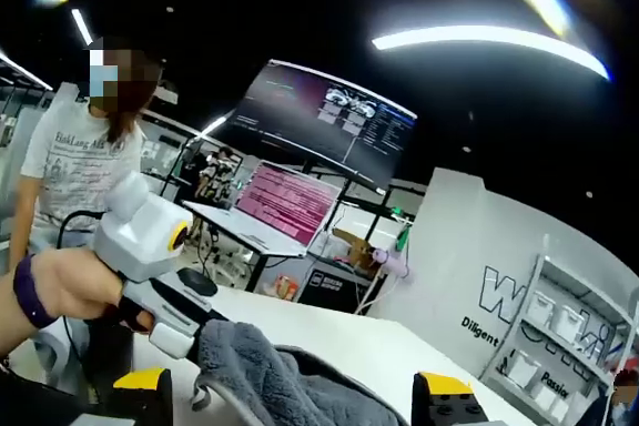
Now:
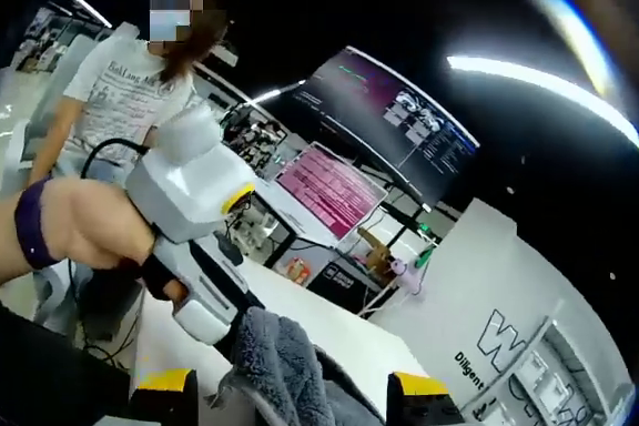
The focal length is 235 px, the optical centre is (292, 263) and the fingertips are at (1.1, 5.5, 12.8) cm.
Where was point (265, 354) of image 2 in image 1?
[220, 351]
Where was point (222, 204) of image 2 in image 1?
[166, 243]
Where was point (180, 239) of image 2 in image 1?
[140, 278]
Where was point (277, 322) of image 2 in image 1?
[233, 327]
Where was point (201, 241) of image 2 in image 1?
[162, 277]
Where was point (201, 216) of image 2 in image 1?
[150, 257]
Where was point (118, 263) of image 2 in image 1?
[102, 311]
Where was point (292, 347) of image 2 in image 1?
[247, 344]
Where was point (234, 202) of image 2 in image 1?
[175, 239]
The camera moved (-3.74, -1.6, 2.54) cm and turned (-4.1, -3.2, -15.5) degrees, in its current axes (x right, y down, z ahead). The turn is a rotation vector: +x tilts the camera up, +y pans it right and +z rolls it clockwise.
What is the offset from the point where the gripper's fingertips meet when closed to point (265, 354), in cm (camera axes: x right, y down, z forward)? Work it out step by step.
In image 1: (220, 351)
Lens distortion: too large to triangulate
Depth by eye ≈ 12.5 cm
Right of the camera ≈ -1.5 cm
Down from the camera ≈ 5.1 cm
From the fingertips = (right, down, depth) − fingertips = (-1.5, 5.1, 12.5) − (1.1, 5.5, 12.8) = (-2.6, -0.4, -0.3) cm
Between the fingers? maybe
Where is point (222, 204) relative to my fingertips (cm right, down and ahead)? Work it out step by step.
In image 1: (166, 243)
Lens distortion: too large to triangulate
Depth by eye ≈ 14.1 cm
Right of the camera ≈ -4.5 cm
Down from the camera ≈ -3.8 cm
From the fingertips = (right, down, depth) − fingertips = (-4.5, -3.8, 14.1) − (1.1, 5.5, 12.8) = (-5.6, -9.3, 1.3) cm
Between the fingers? no
